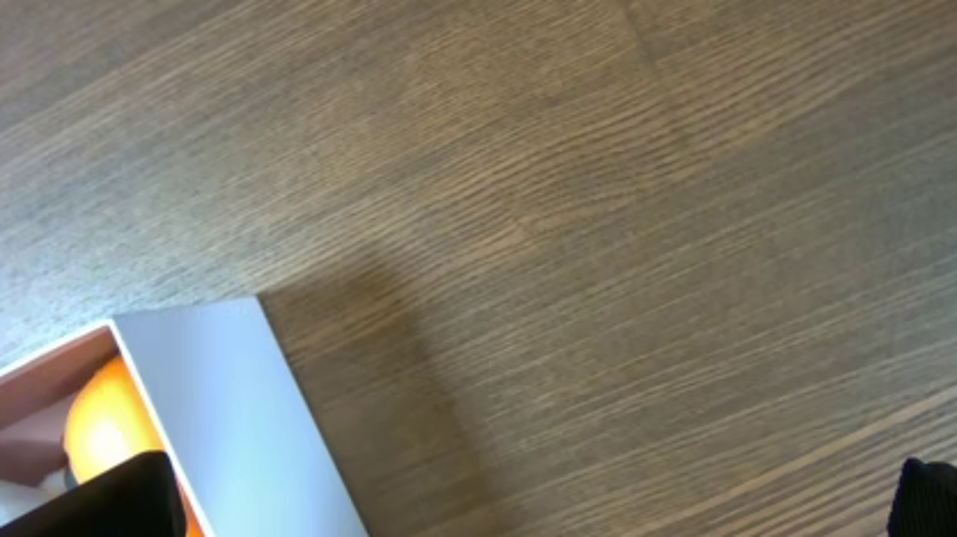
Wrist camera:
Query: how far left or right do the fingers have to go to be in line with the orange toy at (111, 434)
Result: 15.3 centimetres to the left to line up with the orange toy at (111, 434).
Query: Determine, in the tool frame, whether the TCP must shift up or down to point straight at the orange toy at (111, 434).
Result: In gripper coordinates, pointing straight at the orange toy at (111, 434) requires the gripper to move down.
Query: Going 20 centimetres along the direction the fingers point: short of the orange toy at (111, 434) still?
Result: no
